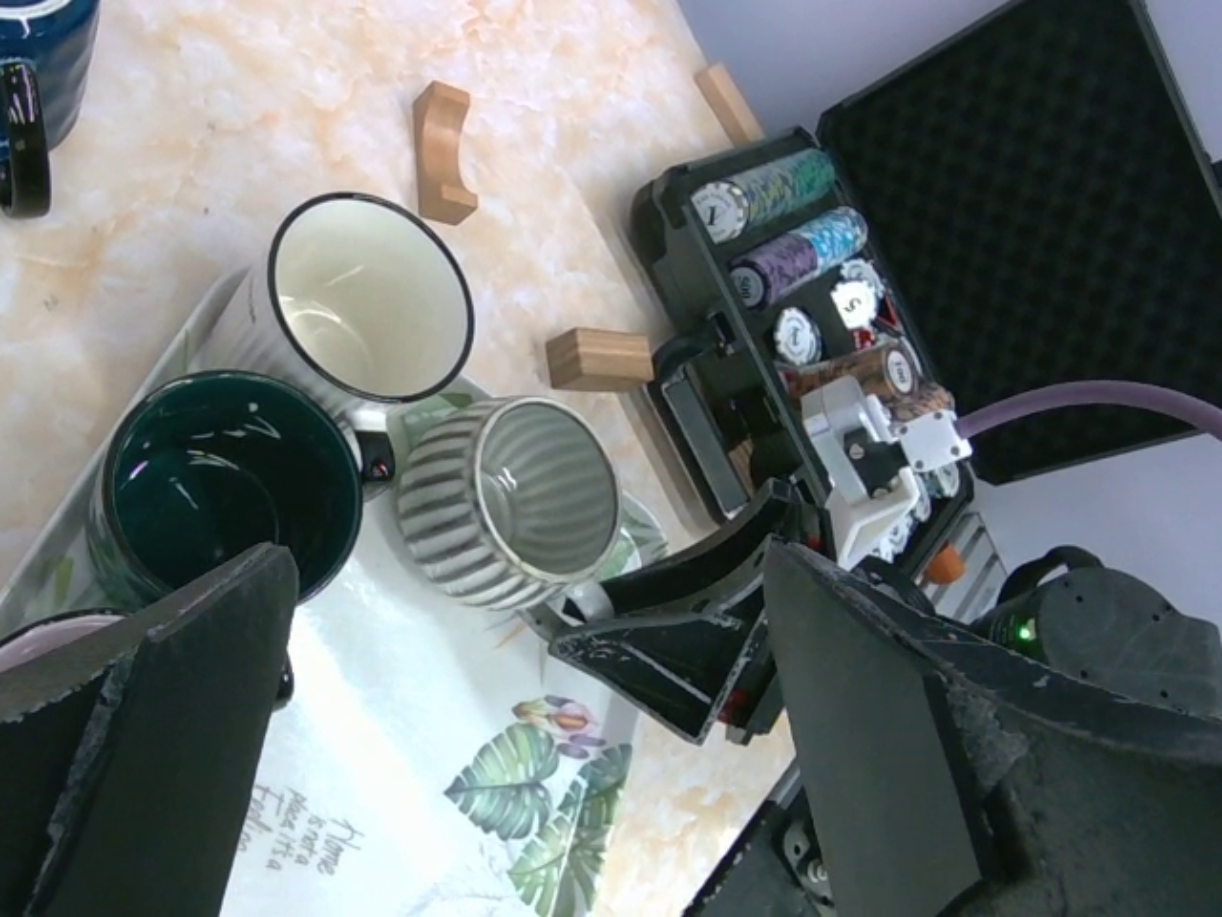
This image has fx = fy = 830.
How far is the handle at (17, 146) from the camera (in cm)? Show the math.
Actual size ≈ 6.0 cm
Edge pixels: (13, 59), (22, 218)
Size in pixels = sqrt((22 - 13)^2 + (218 - 59)^2) = 159 px
Depth = focal length * actual size / size in pixels = 830 * 6.0 / 159 = 31.3 cm
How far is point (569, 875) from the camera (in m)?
0.423
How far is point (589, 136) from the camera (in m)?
0.576
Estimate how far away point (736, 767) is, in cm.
52.2
